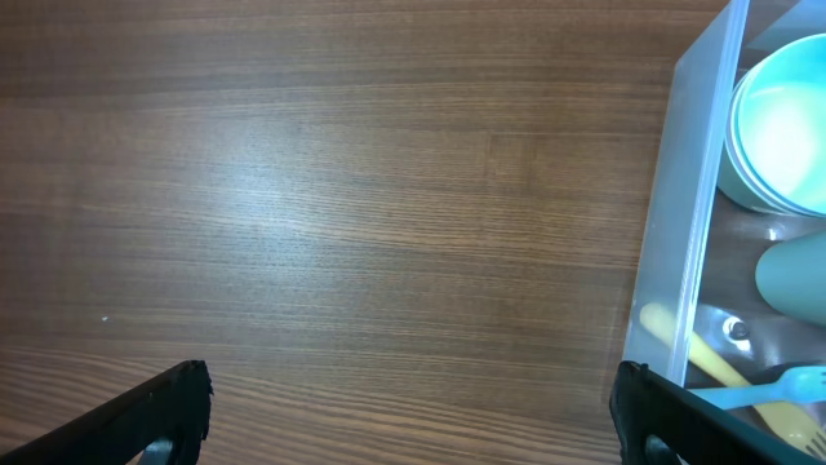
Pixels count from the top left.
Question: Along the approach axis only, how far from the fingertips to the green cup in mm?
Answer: Around 167 mm to go.

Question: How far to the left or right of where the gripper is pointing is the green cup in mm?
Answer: Best guess: 253 mm right.

